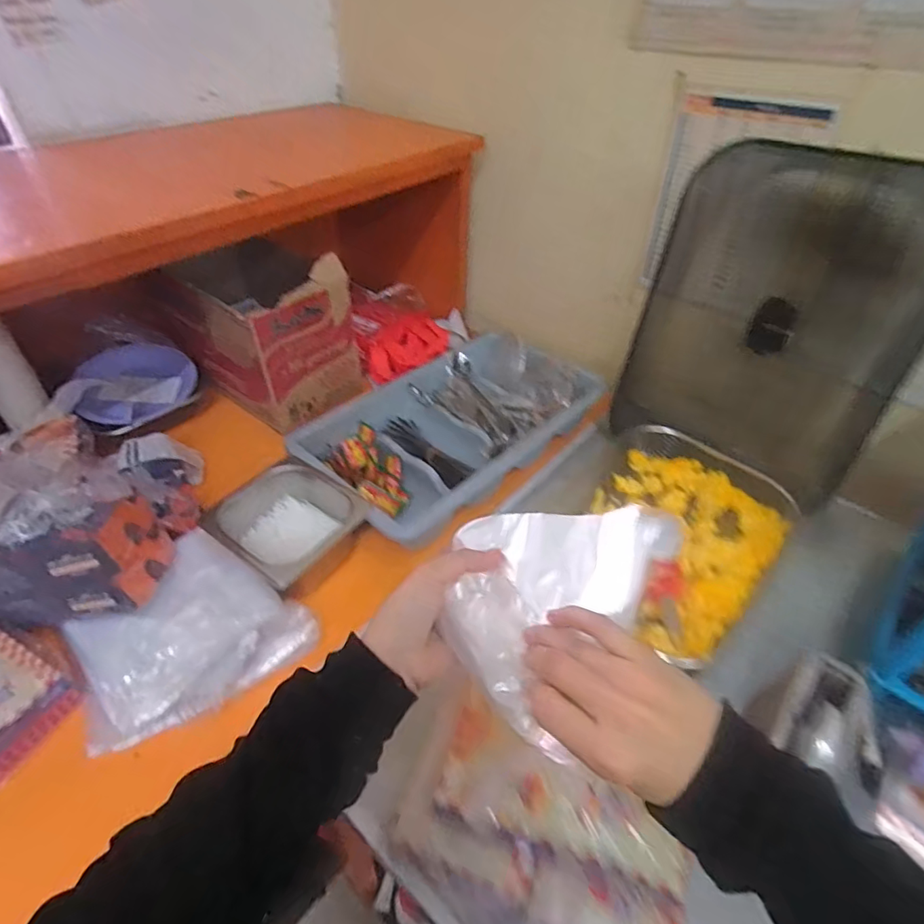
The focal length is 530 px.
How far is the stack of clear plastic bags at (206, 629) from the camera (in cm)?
64.5
